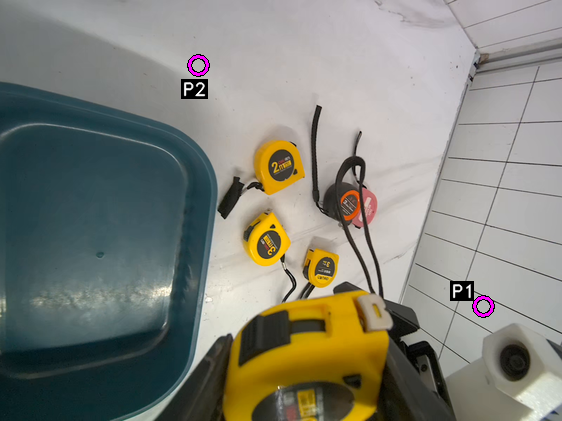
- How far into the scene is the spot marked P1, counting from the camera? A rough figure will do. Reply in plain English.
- Relative to the camera, the spot marked P1 sits at a depth of 49 cm.
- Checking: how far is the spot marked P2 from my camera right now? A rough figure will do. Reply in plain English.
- Relative to the camera, the spot marked P2 sits at a depth of 24 cm.
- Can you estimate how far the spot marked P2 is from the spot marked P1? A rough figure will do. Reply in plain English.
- The estimated distance from the spot marked P2 to the spot marked P1 is 67 cm.
